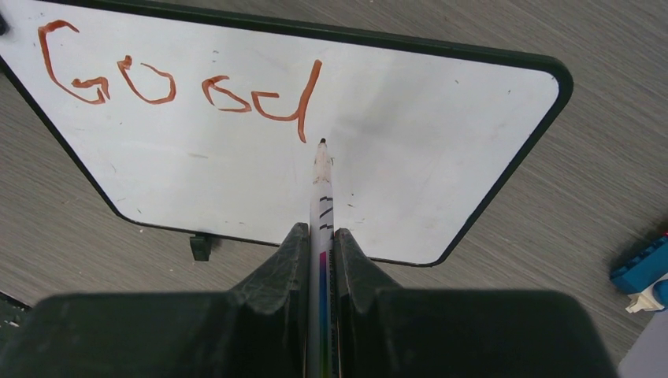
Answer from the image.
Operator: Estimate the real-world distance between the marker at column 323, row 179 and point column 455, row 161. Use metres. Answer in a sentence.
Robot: I get 0.092 m.
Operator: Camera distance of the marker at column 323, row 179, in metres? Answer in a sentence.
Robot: It's 0.154 m away.
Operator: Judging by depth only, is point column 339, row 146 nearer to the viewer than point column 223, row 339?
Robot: no
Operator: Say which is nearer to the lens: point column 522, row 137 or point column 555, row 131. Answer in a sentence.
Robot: Point column 522, row 137 is closer.
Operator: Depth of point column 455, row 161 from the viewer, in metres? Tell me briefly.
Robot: 0.202 m from the camera.
